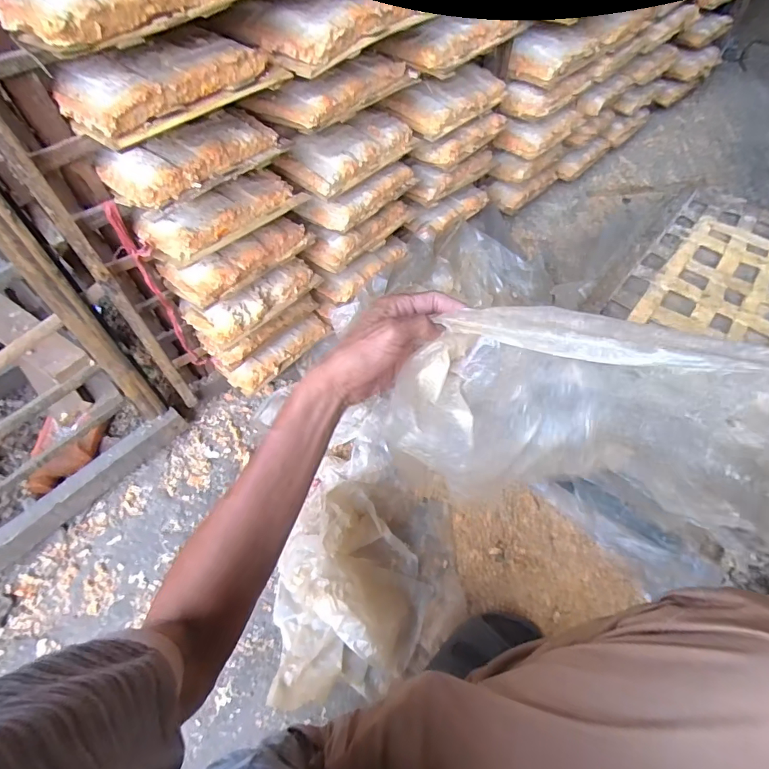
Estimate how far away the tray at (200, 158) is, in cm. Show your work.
Endpoints: (105, 186), (272, 128)
Real size ~ 22.6 cm
Apparent size = sqrt((272 - 105)**2 + (186 - 128)**2) = 177 px
Focal length ~ 450 px
Distance from the camera = focal length * real size / apparent size = 450 * 22.6 / 177 = 57.5 cm
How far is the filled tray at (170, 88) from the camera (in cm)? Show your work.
Endpoints: (63, 115), (259, 50)
Real size ~ 23.6 cm
Apparent size = sqrt((259 - 63)**2 + (115 - 50)**2) = 206 px
Distance from the camera = focal length * real size / apparent size = 450 * 23.6 / 206 = 51.6 cm
